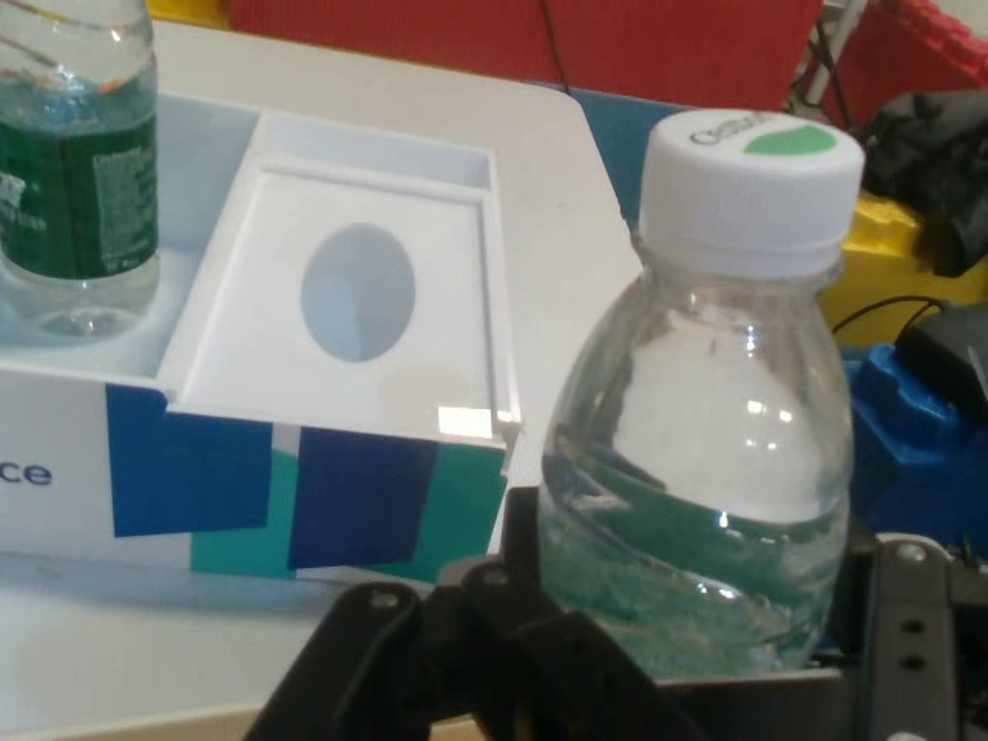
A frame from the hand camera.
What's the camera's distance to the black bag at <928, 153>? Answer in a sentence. Looking through the camera, the black bag at <928, 153> is about 118.2 cm away.
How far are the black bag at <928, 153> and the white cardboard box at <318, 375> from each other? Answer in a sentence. The black bag at <928, 153> and the white cardboard box at <318, 375> are 110.5 cm apart.
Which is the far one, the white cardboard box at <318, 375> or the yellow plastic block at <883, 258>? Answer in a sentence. Between the yellow plastic block at <883, 258> and the white cardboard box at <318, 375>, the one that lies farther from the camera is the yellow plastic block.
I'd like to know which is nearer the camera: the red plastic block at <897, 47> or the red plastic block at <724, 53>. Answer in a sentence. Of the red plastic block at <724, 53> and the red plastic block at <897, 47>, the one nearer the lens is the red plastic block at <724, 53>.
